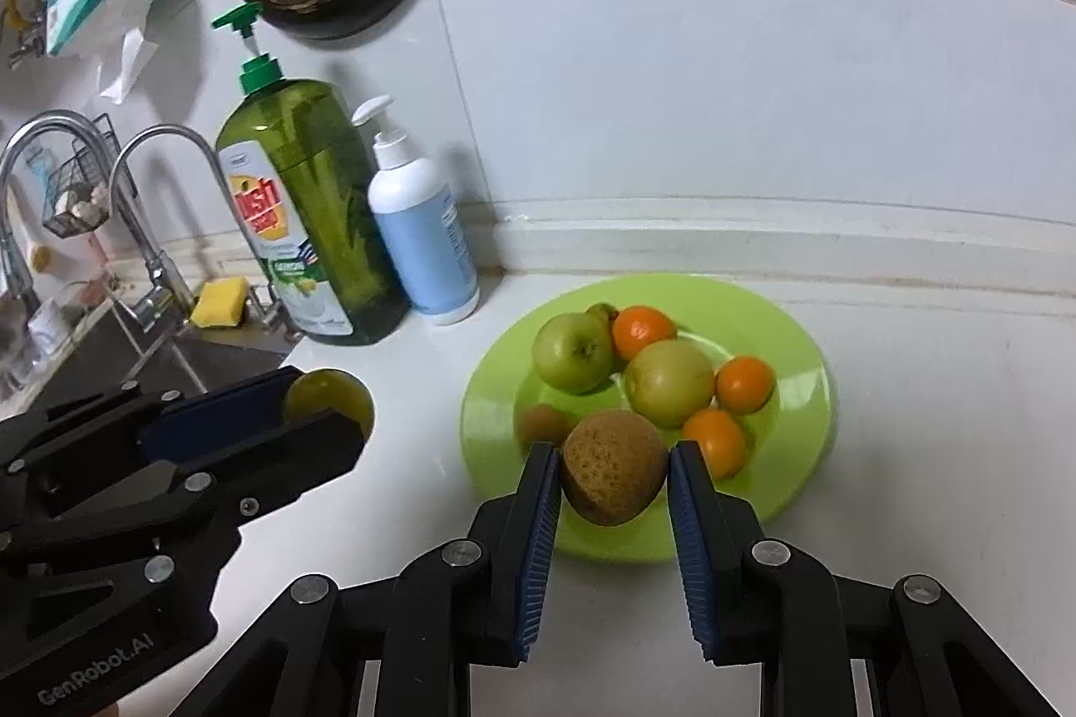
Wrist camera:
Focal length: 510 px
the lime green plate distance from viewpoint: 0.308 meters.
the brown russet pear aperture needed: 0.027 meters.
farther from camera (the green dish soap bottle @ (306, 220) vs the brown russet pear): The green dish soap bottle.
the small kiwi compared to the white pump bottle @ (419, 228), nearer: The small kiwi.
